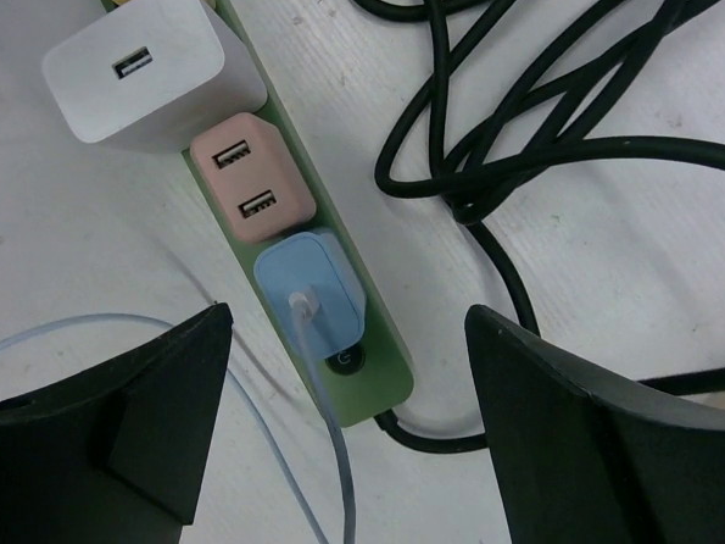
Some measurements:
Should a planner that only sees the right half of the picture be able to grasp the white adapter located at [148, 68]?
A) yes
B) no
B)
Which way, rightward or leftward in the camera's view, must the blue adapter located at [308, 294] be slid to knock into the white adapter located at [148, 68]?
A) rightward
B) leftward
B)
